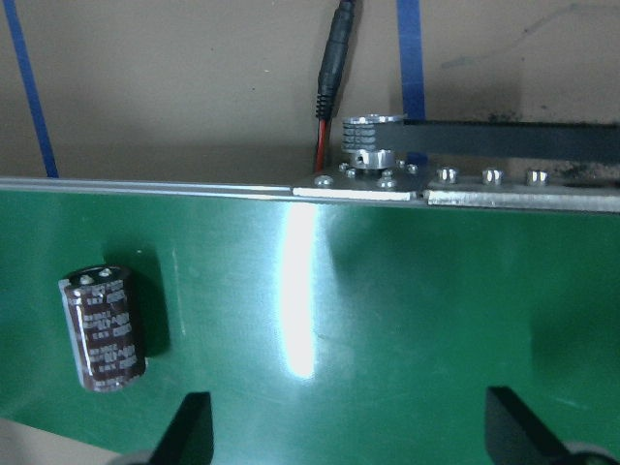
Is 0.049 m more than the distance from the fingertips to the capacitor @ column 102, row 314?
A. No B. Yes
A
